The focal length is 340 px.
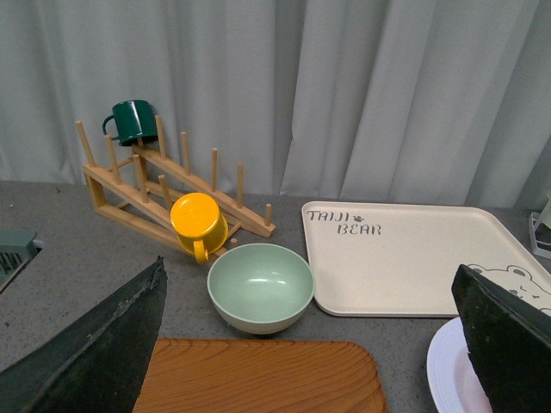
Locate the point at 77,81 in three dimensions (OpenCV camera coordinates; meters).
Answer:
(-0.356, -0.235, 0.614)

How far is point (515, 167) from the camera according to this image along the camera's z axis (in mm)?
691

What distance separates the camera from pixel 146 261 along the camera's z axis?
53.6cm

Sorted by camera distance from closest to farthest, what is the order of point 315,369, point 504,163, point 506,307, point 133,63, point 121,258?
point 506,307 < point 315,369 < point 121,258 < point 133,63 < point 504,163

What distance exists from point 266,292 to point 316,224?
0.680 feet

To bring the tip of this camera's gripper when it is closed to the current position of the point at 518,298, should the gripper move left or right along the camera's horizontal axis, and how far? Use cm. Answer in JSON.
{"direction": "right", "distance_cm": 4.9}

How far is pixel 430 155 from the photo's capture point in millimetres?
671

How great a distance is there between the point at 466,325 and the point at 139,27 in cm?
65.0

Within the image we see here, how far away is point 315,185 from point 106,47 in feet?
1.52

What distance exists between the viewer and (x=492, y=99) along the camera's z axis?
2.010ft

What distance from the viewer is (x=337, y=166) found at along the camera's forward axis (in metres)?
0.70

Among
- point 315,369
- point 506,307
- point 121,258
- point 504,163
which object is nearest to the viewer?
point 506,307

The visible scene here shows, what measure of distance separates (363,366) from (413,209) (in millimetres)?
410

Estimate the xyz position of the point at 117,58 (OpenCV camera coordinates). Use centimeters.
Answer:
(-27.8, -27.0, 60.0)

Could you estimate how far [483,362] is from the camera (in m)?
0.09

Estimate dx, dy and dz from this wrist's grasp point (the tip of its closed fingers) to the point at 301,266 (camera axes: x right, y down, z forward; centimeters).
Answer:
(2.6, 5.7, 37.1)

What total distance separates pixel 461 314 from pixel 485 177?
29.24 inches

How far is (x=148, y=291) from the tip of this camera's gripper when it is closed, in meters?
0.04

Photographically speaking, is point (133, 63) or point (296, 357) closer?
point (296, 357)

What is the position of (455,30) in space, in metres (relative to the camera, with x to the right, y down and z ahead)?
(0.293, -0.294, 0.552)

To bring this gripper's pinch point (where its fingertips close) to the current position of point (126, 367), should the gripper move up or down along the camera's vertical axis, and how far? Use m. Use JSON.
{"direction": "down", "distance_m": 0.017}

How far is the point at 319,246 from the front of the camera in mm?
593

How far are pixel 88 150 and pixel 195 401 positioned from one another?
1.412 feet

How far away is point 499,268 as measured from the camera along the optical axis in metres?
0.58

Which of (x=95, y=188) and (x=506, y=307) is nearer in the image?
(x=506, y=307)

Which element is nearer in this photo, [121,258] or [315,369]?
[315,369]

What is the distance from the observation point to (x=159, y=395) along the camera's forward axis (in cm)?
35.5
